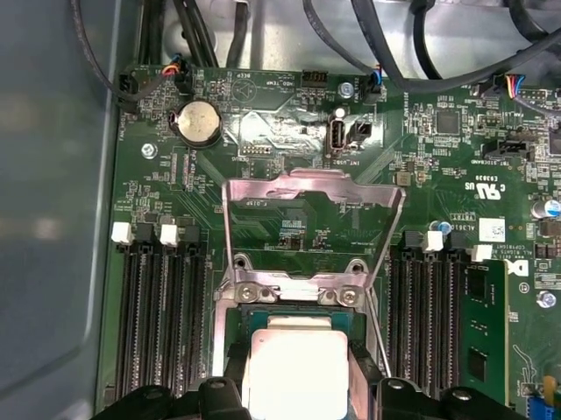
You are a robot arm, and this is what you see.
Is it false that the chip at 447,118 sits right of the photo's centre?

no

If the green board at 423,143 were shoved to the left across the picture, would it head toward the middle or the edge?

the middle

